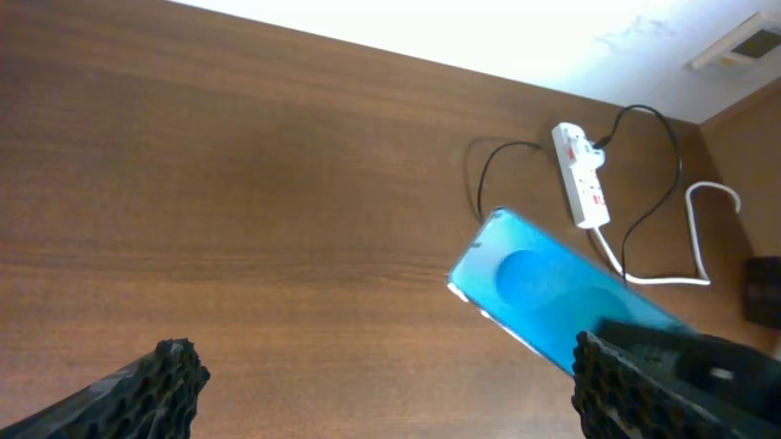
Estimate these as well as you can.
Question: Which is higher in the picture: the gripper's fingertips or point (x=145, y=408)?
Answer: The gripper's fingertips.

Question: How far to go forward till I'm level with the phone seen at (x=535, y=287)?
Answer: 6.1 in.

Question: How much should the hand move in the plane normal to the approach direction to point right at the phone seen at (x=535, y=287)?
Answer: 4.0 in right, then 3.6 in down.

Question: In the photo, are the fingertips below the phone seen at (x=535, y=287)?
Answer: Yes.

